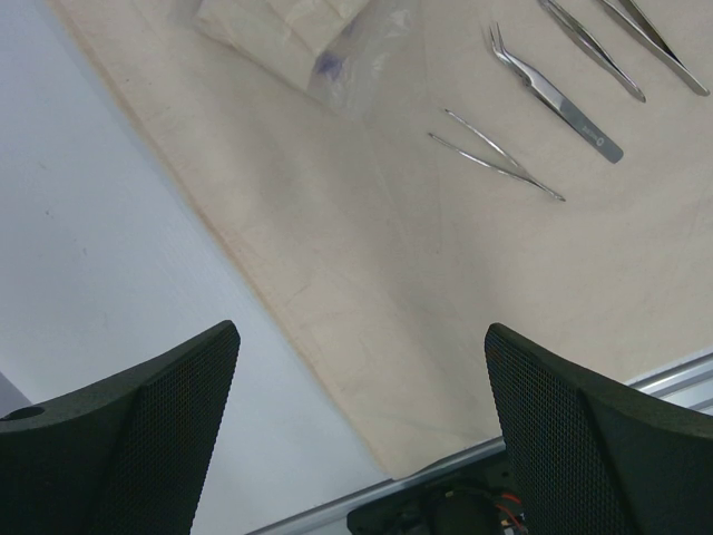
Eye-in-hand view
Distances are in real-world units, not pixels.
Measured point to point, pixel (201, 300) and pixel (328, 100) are 0.161 m apart.
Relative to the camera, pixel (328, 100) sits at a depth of 0.256 m.
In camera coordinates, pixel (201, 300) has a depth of 0.306 m.
